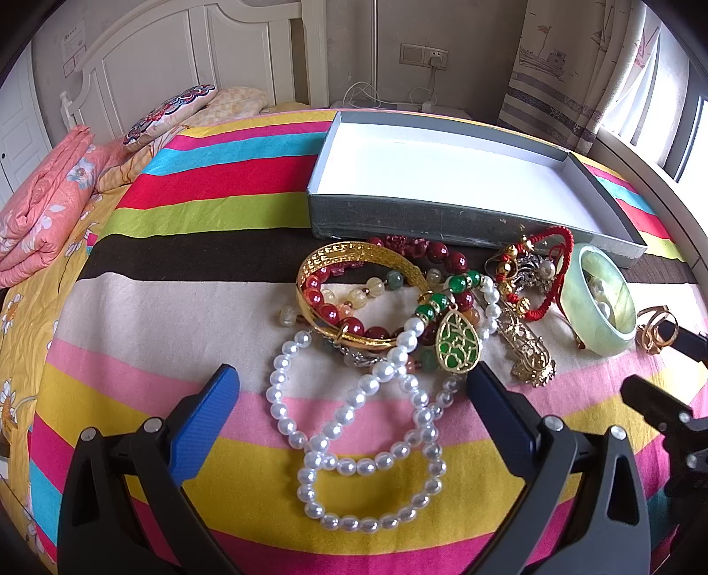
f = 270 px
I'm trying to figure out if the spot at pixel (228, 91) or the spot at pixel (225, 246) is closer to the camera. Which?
spot at pixel (225, 246)
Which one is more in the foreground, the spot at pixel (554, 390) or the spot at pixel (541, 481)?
spot at pixel (541, 481)
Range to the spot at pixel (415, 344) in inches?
3.9
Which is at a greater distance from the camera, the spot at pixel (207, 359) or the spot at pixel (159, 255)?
spot at pixel (159, 255)
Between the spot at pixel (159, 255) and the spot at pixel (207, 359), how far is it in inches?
4.1
